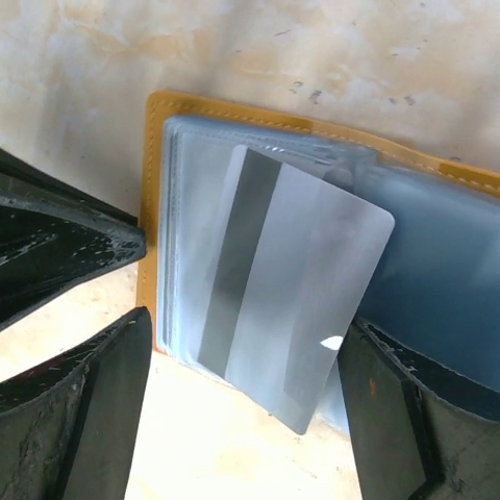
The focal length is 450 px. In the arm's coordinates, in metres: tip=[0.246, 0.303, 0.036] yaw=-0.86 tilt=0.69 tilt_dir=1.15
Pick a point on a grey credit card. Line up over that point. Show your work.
Grey credit card: at (292, 272)
Where the gripper would land: (244, 314)
Gap right in the picture ≈ 0.016 m
Gap up in the picture ≈ 0.018 m
Picture right, in the arm's axes = (cos(yaw), sin(yaw)) = (cos(-0.86), sin(-0.86)) = (0.652, -0.758)
Picture up, in the arm's axes = (-sin(yaw), cos(yaw)) = (0.758, 0.652)
Move = gap right · picture right + gap up · picture up = 0.016 · (0.652, -0.758) + 0.018 · (0.758, 0.652) = (0.024, 0.000) m
New position = tip + move = (0.246, 0.303) + (0.024, 0.000) = (0.270, 0.303) m
Length of the move = √(0.024² + 0.000²) = 0.024 m
Lined up before moving (within 0.02 m)? 0.024 ≥ 0.02, so no
